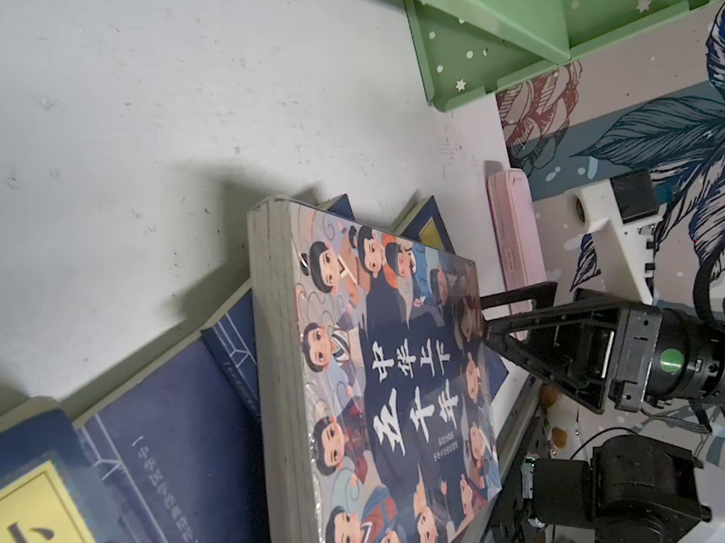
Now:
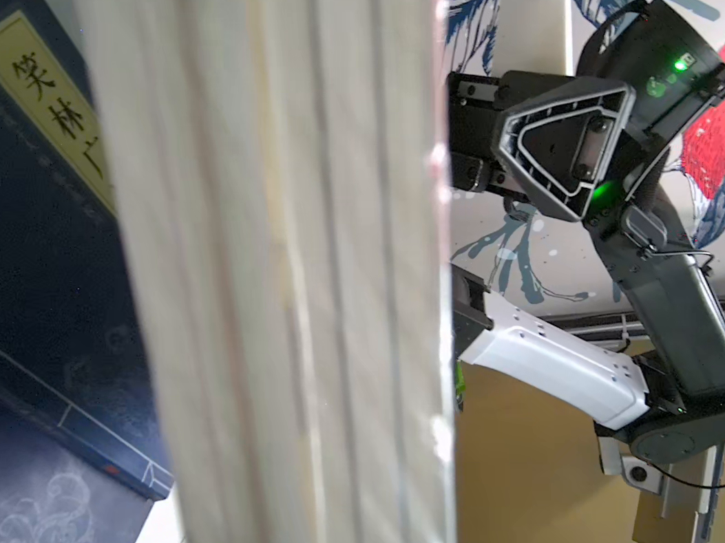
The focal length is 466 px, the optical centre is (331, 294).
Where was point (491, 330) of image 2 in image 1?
[710, 521]
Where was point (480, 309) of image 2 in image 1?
[691, 496]
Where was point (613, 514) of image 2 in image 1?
out of view
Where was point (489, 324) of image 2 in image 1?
[706, 514]
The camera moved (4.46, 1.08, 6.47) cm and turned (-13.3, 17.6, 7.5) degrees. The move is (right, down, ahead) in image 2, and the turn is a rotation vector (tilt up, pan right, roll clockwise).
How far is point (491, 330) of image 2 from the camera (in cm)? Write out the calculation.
Match in image 1: (710, 521)
Lens distortion: small, but non-square pixels can throw off triangulation
Estimated depth ≈ 43.7 cm
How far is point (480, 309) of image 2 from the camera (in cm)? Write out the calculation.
Match in image 1: (691, 496)
Lens distortion: small, but non-square pixels can throw off triangulation
Estimated depth ≈ 45.0 cm
